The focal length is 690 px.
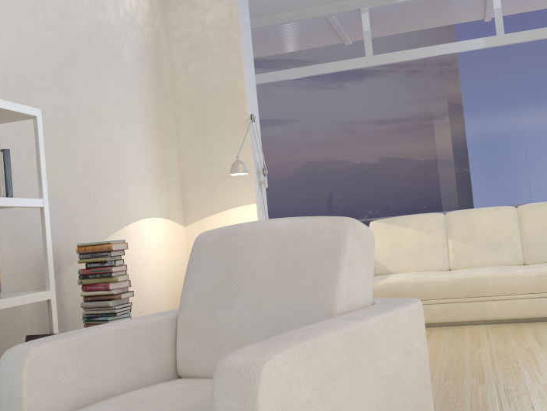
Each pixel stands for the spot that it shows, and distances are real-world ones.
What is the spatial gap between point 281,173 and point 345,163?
146cm

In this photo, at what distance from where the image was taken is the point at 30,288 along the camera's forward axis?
402 centimetres

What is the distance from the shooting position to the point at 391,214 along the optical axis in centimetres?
1430

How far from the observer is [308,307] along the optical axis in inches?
77.2

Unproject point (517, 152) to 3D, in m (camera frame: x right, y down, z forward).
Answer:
(2.83, -0.62, 8.02)

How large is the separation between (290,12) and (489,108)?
2.74 m

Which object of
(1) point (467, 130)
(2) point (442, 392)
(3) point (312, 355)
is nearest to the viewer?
(3) point (312, 355)

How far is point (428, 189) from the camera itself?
14.7 meters

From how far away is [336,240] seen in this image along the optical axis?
2003 millimetres

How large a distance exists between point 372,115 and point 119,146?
9.69m

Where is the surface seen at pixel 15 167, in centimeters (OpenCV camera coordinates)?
(-151, -22, 400)

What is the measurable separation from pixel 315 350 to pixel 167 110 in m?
4.95

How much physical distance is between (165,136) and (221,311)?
13.6 feet

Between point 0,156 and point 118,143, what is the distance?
6.61 feet

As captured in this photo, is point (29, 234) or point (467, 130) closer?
point (29, 234)

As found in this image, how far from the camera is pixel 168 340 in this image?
2243 mm

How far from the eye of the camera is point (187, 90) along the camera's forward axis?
20.8ft

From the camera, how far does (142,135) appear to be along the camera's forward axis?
5.67 metres

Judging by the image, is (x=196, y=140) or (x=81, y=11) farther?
(x=196, y=140)

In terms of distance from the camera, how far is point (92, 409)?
1.87m

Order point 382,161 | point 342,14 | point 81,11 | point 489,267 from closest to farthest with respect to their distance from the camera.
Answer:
point 81,11 → point 489,267 → point 342,14 → point 382,161

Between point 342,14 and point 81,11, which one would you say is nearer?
point 81,11

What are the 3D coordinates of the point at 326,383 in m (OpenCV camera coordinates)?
(0.12, 0.40, 1.55)
